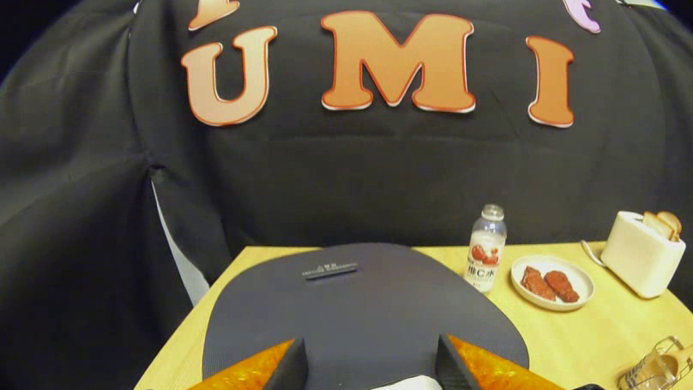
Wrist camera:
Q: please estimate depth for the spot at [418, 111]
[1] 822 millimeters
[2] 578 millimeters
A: 2
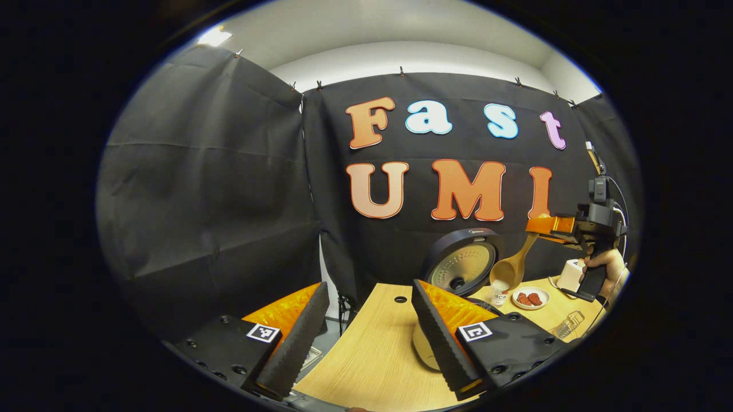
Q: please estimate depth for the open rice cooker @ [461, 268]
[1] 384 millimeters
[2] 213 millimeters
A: 1
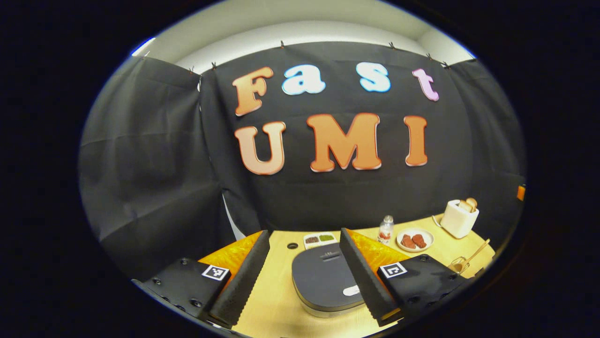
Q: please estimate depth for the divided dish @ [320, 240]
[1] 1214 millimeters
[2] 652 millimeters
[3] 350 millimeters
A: 2
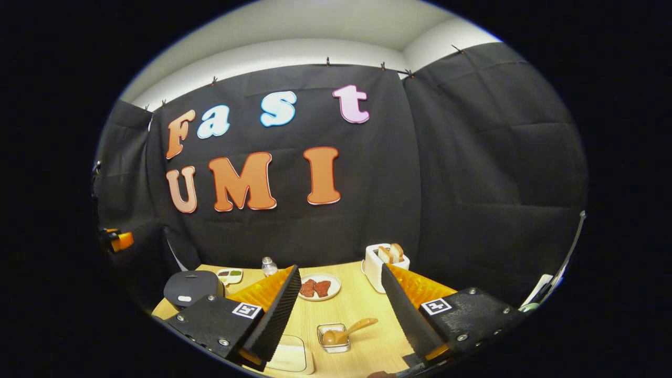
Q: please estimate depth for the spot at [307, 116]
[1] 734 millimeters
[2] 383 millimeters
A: 1
